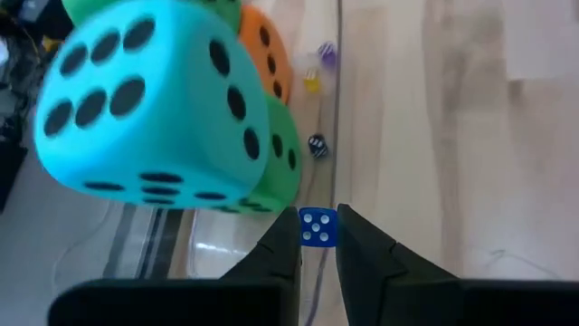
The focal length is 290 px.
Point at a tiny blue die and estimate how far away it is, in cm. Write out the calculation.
Location: (316, 217)
Edge pixels: (317, 207), (317, 246)
Size in the image = 246 - 207 = 39 px
Physical size ≈ 1.3 cm
Distance = focal length × physical size / size in the image = 290 × 1.3 / 39 = 9.7 cm
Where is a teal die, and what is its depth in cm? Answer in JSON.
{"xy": [145, 100], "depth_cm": 9.8}
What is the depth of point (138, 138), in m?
0.096
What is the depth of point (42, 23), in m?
2.300
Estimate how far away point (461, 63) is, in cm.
23.1
